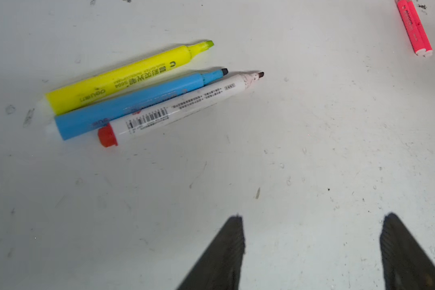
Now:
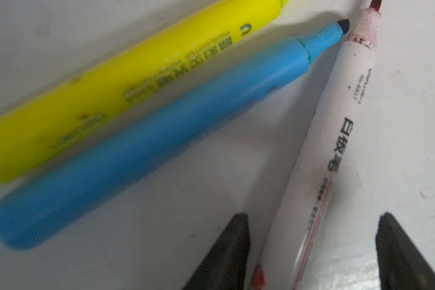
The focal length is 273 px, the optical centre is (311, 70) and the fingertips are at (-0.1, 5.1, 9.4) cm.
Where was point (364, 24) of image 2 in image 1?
[232, 67]
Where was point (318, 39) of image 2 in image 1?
[210, 74]
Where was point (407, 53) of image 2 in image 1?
[259, 84]
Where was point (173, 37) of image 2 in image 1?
[138, 64]
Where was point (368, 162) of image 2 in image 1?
[234, 131]
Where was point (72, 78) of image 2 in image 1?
[93, 75]
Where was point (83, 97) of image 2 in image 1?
[97, 81]
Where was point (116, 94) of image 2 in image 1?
[111, 82]
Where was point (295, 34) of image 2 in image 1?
[199, 71]
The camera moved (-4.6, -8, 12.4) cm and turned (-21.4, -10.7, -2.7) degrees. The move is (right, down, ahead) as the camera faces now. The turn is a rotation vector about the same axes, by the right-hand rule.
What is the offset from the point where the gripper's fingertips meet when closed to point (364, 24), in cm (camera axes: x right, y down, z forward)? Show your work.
In image 1: (232, 67)
Lens distortion: small
With the camera's turn undone = (232, 67) rotated by (21.4, 10.7, 2.7) degrees = (284, -41)
Disparity in x = 284 - 364 = -80 px
Pixels from centre = 284 - 311 = -27 px
Depth = (focal length * move right - pixels from centre * move ahead) / disparity = (273 * (-4.6) - (-27) * 12.4) / (-80) = (-1255.8 - (-334.8)) / (-80) = -921 / (-80) = 11.5 cm
Right of the camera: about 2.2 cm
Down from the camera: about -1.8 cm
From the fingertips = (right, down, depth) - fingertips = (2.2, -1.8, 11.5) - (-0.1, 5.1, 9.4) = (2.3, -6.9, 2.1) cm
Between the fingers? no
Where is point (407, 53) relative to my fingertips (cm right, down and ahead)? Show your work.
In image 1: (259, 84)
Lens distortion: small
With the camera's turn undone = (259, 84) rotated by (21.4, 10.7, 2.7) degrees = (312, -22)
Disparity in x = 312 - 407 = -95 px
Pixels from centre = 312 - 311 = 1 px
Depth = (focal length * move right - pixels from centre * move ahead) / disparity = (273 * (-4.6) - 1 * 12.4) / (-95) = (-1255.8 - 12.4) / (-95) = -1268.2 / (-95) = 13.3 cm
Right of the camera = (x - centre x) * depth / focal length = (407 - 311) * 13.3 / 273 = 4.7 cm
Down from the camera = (y - centre y) * depth / focal length = (53 - 70) * 13.3 / 273 = -0.8 cm
From the fingertips = (right, down, depth) - fingertips = (4.7, -0.8, 13.3) - (-0.1, 5.1, 9.4) = (4.8, -5.9, 3.9) cm
Between the fingers? no
